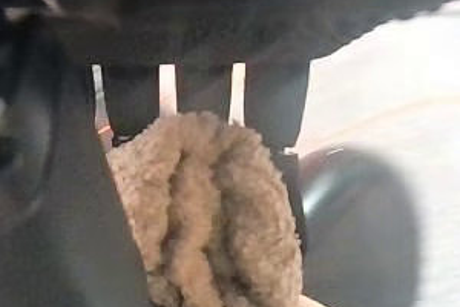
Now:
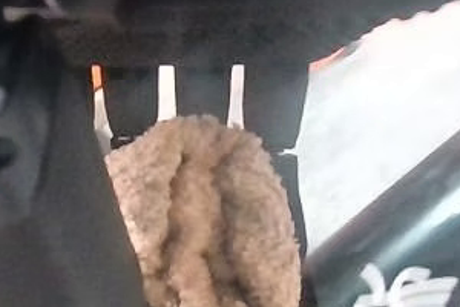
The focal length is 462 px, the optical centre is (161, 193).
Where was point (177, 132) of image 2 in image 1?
moved
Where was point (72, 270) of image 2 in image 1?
on the gripper
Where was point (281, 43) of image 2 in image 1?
on the gripper
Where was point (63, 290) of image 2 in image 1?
on the gripper
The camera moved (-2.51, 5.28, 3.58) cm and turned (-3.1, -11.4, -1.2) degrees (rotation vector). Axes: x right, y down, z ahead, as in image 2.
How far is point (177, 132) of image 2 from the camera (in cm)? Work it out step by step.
Match in image 1: it moved, so can't triangulate
Depth ≈ 8.7 cm
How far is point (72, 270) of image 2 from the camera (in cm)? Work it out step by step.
Match in image 1: it moves with the camera, so can't triangulate
Depth ≈ 6.2 cm
